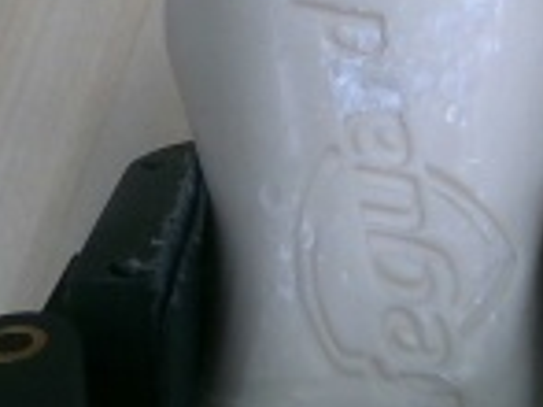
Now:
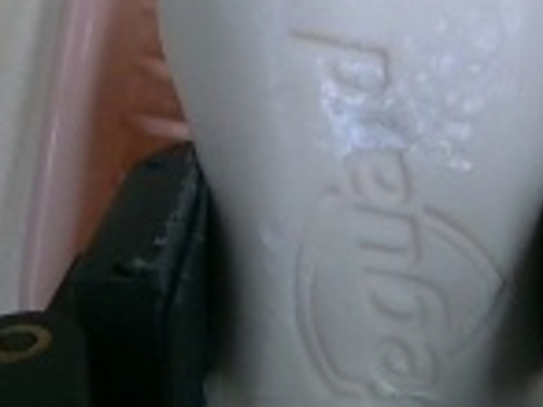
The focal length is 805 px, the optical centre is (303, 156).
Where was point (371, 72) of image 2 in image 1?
moved
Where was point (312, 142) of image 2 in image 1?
moved
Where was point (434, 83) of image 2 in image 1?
moved
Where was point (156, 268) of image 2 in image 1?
on the gripper
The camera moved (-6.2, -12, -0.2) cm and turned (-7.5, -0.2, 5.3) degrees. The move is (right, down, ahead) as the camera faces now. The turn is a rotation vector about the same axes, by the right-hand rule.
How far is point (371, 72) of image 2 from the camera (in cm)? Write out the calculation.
Same point in image 1: it moved, so can't triangulate
Estimated depth ~ 7.6 cm
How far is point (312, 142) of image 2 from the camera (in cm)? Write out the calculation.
Same point in image 1: it moved, so can't triangulate
Estimated depth ~ 7.7 cm
